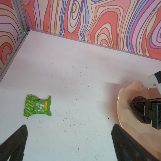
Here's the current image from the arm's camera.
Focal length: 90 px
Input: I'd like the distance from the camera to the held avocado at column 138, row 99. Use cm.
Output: 37 centimeters
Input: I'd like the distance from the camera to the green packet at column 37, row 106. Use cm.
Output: 29 centimeters
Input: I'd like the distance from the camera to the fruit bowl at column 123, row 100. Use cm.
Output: 38 centimeters
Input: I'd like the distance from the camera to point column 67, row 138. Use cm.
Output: 29 centimeters
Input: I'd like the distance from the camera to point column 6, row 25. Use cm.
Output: 36 centimeters
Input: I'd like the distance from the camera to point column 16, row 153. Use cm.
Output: 7 centimeters
